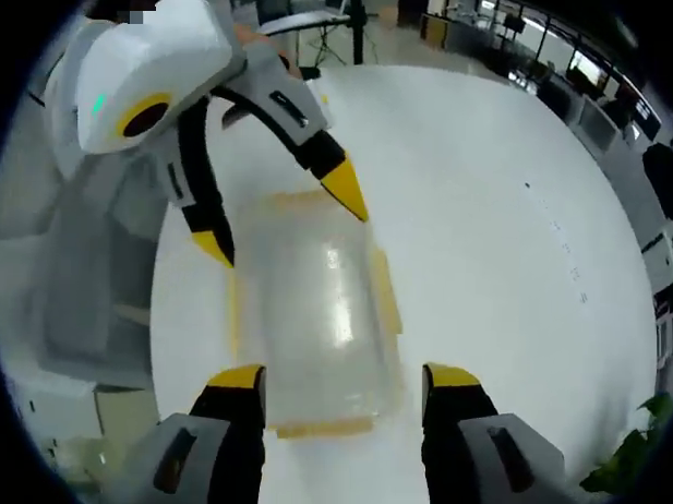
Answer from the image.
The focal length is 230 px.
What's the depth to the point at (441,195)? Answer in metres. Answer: Roughly 0.271 metres.
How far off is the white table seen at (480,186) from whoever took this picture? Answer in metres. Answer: I'd say 0.279 metres.
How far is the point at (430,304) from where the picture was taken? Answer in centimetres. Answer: 21.4 centimetres or so.
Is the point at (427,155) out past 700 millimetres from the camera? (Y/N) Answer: N
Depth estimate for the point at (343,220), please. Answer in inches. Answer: 10.2 inches, roughly.
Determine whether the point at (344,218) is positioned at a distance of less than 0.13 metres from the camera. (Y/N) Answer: N
